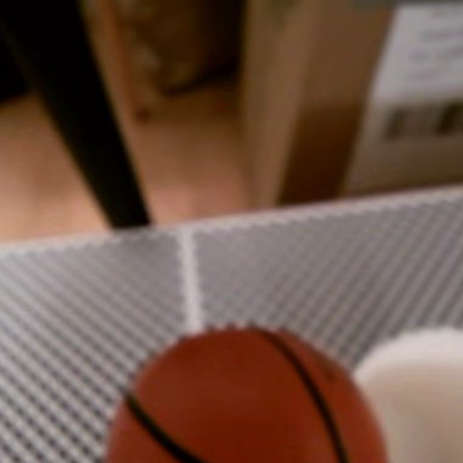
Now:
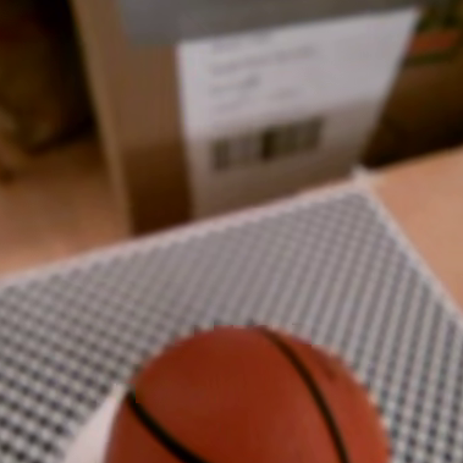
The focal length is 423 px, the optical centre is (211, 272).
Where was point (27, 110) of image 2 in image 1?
[172, 50]
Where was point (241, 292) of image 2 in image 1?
[431, 269]
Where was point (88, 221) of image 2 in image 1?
[212, 168]
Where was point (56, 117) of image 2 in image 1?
[197, 60]
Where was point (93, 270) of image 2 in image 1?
[289, 226]
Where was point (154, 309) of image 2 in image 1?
[345, 271]
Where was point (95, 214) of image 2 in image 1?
[220, 161]
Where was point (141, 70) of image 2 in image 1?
[351, 31]
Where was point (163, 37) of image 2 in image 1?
[385, 0]
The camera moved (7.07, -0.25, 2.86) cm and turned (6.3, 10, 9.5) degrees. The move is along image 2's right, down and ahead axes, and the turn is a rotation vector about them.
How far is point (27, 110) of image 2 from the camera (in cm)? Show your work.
In image 1: (172, 50)
Lens distortion: small
Without the rotation = (172, 50) rotated by (-6.3, -10, -9.5) degrees = (67, 114)
Shift in x = 67 - 27 = 40 px
Pixels from centre = 67 - 211 = -144 px
Depth = (focal length · move right - pixels from centre · move ahead) / shift = (423 · 7.07 - (-144) · 2.86) / 40 = (2990.61 - (-411.84)) / 40 = 3402.45 / 40 = 85.1 cm
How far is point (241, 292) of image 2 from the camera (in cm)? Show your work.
In image 1: (431, 269)
Lens distortion: small
Without the rotation = (431, 269) rotated by (-6.3, -10, -9.5) degrees = (345, 286)
Shift in x = 345 - 241 = 104 px
Pixels from centre = 345 - 211 = 134 px
Depth = (focal length · move right - pixels from centre · move ahead) / shift = (423 · 7.07 - 134 · 2.86) / 104 = (2990.61 - 383.24) / 104 = 2607.37 / 104 = 25.1 cm
